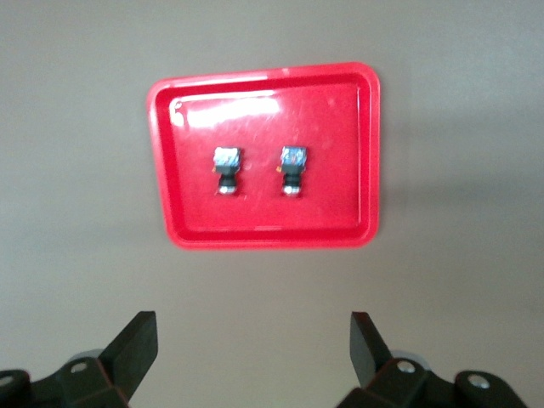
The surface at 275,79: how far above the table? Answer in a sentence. It's 0.9 inches up.
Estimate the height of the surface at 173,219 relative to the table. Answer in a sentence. It's 0.8 inches up.
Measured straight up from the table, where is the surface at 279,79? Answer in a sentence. It's 0.9 inches up.
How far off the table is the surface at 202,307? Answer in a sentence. It's 0.0 inches up.
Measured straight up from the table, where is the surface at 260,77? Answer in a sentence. It's 1.1 inches up.
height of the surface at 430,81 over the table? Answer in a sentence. Its height is 0.0 inches.
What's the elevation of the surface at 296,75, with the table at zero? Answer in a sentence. Its height is 1.1 inches.
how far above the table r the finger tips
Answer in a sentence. The drop is 14.5 inches.
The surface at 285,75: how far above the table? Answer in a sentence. Its height is 1.1 inches.
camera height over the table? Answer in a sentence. It's 20.0 inches up.
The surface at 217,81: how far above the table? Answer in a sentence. It's 1.1 inches up.
